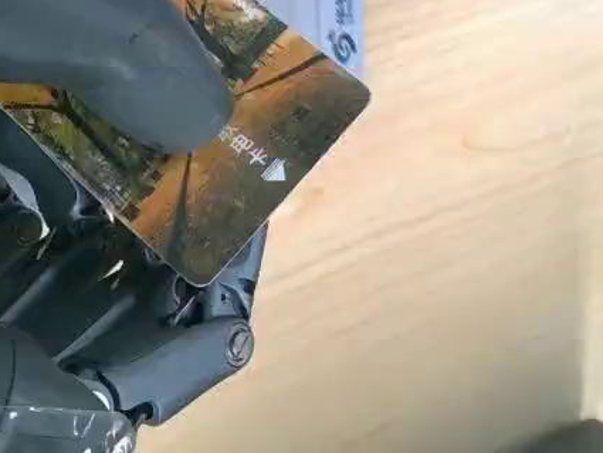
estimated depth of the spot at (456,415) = 367 millimetres
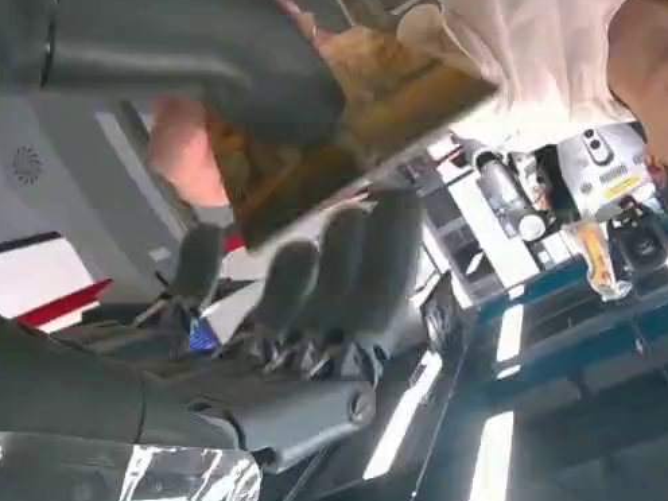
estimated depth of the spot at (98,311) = 1373 millimetres
